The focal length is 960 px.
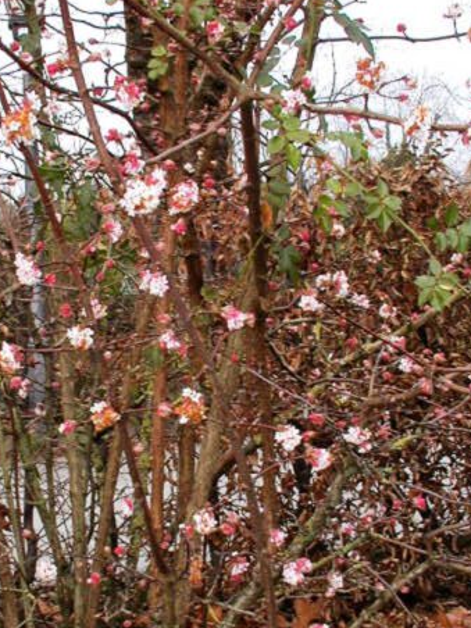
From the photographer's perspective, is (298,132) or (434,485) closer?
(298,132)

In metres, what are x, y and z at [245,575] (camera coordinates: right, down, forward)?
(0.03, 0.75, 2.76)

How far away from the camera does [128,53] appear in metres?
2.97

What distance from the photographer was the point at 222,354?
7.76ft

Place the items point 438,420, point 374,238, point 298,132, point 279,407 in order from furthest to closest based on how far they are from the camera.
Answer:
point 374,238 > point 279,407 > point 438,420 > point 298,132

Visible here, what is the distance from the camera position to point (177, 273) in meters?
2.42

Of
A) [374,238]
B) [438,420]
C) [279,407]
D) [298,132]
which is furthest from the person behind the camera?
[374,238]

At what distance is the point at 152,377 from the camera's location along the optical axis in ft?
8.32

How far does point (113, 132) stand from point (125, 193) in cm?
50

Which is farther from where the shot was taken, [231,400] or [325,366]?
[325,366]

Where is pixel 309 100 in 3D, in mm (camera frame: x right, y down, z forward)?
(148, -431, 1975)

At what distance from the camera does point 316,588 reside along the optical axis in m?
3.58

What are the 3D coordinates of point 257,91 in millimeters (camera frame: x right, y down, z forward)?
(38, -386, 1685)

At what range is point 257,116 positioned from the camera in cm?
219

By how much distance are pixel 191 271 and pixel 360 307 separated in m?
0.58

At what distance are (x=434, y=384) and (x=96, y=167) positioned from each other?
953mm

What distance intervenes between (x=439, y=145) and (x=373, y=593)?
1.92 meters

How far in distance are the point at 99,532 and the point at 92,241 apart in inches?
29.6

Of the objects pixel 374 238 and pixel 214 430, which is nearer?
pixel 214 430

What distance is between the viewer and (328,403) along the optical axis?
2.86 metres

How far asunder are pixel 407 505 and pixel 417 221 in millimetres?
1305

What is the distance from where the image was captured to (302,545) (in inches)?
89.9

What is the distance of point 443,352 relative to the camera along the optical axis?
13.5 feet
